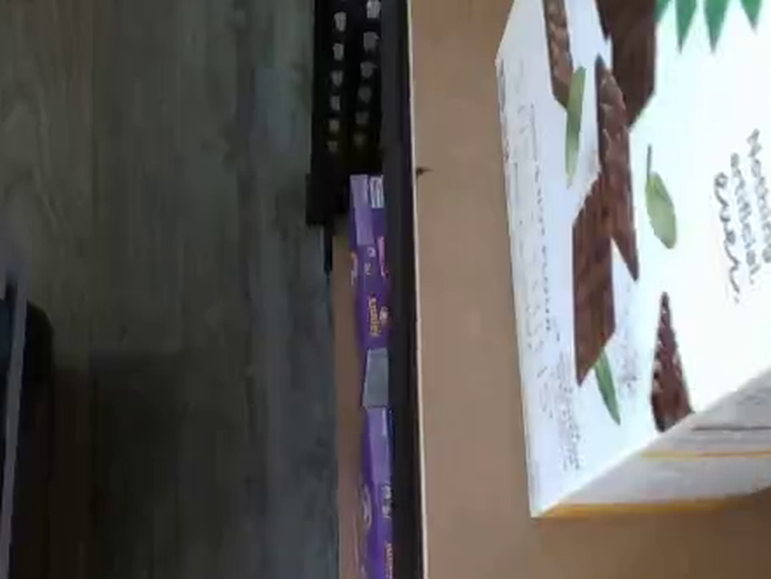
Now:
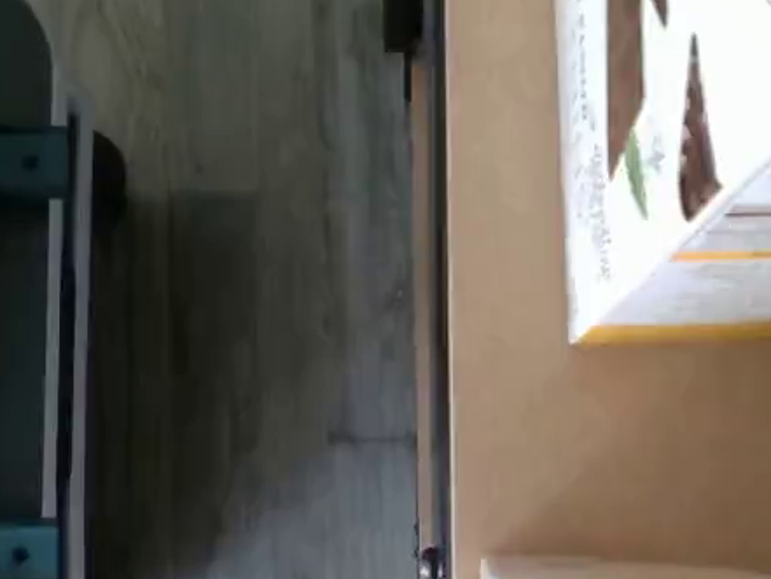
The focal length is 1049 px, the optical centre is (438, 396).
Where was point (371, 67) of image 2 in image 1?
[293, 242]
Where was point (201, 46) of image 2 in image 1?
[129, 218]
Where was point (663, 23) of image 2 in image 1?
[633, 276]
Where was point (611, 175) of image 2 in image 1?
[579, 383]
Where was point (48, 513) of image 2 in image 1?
out of view
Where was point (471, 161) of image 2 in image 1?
[439, 357]
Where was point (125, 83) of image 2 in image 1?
[51, 252]
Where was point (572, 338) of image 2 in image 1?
[535, 512]
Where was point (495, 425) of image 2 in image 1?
out of view
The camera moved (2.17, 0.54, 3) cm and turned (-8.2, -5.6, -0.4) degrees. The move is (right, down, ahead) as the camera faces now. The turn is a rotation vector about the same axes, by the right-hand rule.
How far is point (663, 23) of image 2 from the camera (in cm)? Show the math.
In image 1: (633, 276)
Lens distortion: small
Without the rotation = (633, 276) rotated by (8.2, 5.6, 0.4) degrees = (750, 117)
Shift in y = 117 - 23 = 94 px
Pixels from centre = 117 - 396 = -279 px
Depth = (focal length × move down - pixels from centre × move ahead) / shift = (1049 × 0.54 - (-279) × 3) / 94 = (566.46 - (-837)) / 94 = 1403.46 / 94 = 14.9 cm
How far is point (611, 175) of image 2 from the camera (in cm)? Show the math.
In image 1: (579, 383)
Lens distortion: small
Without the rotation = (579, 383) rotated by (8.2, 5.6, 0.4) degrees = (688, 231)
Shift in x = 688 - 611 = 77 px
Pixels from centre = 688 - 438 = 250 px
Depth = (focal length × move right - pixels from centre × move ahead) / shift = (1049 × 2.17 - 250 × 3) / 77 = (2276.33 - 750) / 77 = 1526.33 / 77 = 19.8 cm
